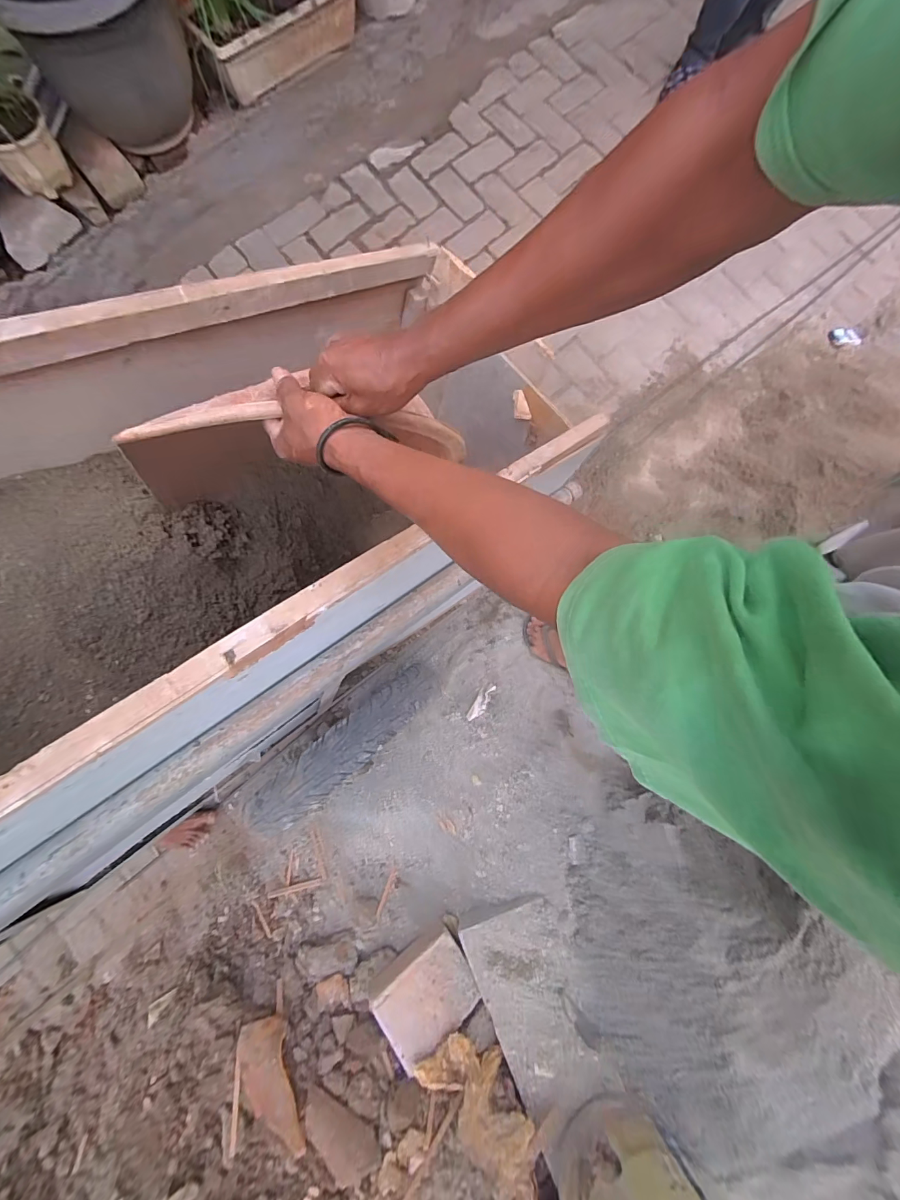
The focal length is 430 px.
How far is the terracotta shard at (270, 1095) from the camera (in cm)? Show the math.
Edges: (273, 1015), (297, 1158)
Physical size ~ 28.5 cm
Apparent size = sqrt((297 - 273)**2 + (1158 - 1015)**2) = 145 px
Distance from the camera = focal length * physical size / apparent size = 430 * 28.5 / 145 = 84.5 cm
